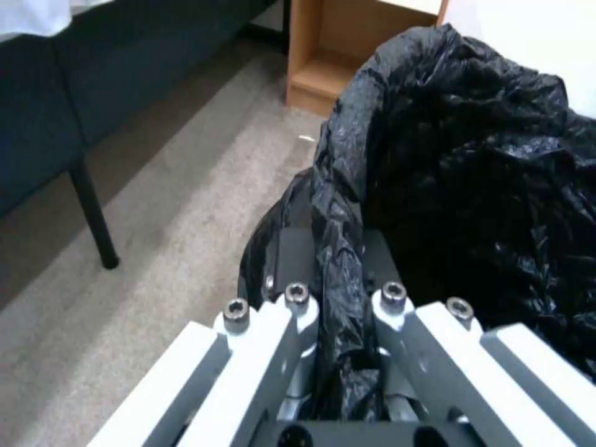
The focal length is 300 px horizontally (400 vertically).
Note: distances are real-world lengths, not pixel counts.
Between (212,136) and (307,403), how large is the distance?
0.816 m

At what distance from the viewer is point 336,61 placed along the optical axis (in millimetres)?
1070

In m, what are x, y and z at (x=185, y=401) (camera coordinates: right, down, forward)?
(-0.026, 0.031, 0.070)

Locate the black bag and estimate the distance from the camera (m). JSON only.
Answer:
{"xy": [472, 187], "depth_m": 0.192}

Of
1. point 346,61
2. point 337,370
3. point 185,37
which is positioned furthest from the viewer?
point 346,61

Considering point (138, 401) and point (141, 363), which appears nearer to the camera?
point (138, 401)

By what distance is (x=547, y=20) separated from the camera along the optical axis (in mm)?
976

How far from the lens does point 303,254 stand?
0.111 meters

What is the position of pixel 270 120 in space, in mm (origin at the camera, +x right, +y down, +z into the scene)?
(-81, -234, 921)

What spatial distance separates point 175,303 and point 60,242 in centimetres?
26.1

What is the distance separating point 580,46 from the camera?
0.978 metres

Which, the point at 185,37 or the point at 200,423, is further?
the point at 185,37

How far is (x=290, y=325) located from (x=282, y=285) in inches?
0.67

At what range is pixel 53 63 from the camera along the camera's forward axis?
36.0 centimetres

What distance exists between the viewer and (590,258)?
7.10 inches

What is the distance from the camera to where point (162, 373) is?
2.81 inches

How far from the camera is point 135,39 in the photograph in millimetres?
471

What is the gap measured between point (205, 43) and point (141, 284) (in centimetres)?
40.5
